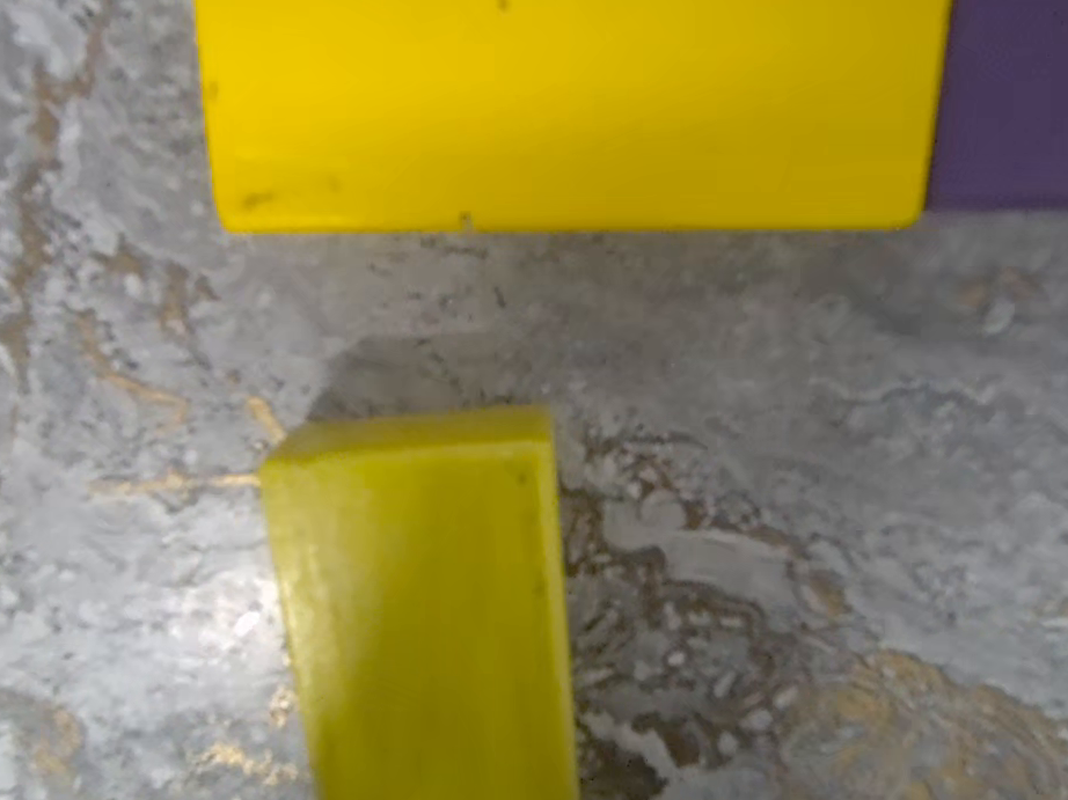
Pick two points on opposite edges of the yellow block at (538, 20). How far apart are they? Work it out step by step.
Real size ≈ 6.1 cm
Opposite edges: (197, 35), (949, 2)
Apparent size = sqrt((949 - 197)^2 + (35 - 2)^2) = 753 px
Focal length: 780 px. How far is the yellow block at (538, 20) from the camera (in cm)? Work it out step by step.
Depth = focal length * real size / apparent size = 780 * 6.1 / 753 = 6.3 cm
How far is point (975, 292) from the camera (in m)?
0.08
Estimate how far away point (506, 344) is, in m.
0.09
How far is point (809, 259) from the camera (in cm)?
8.2
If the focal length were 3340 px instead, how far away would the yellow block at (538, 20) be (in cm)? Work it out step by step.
Depth = focal length * real size / apparent size = 3340 * 6.1 / 753 = 27.1 cm
